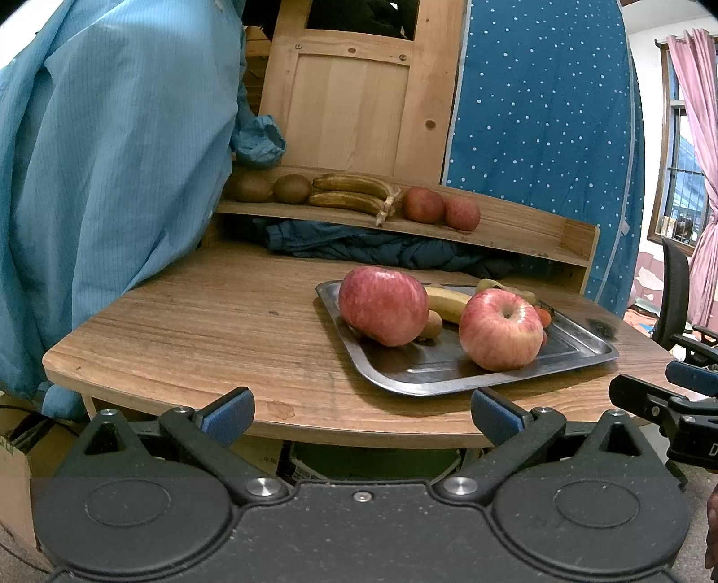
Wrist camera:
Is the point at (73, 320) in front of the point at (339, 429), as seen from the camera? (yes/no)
no
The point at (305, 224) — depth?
about 18.7 inches
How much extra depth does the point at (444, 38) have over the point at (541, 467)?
about 15.9 inches
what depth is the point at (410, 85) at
about 20.0 inches
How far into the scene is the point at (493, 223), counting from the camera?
about 23.8 inches
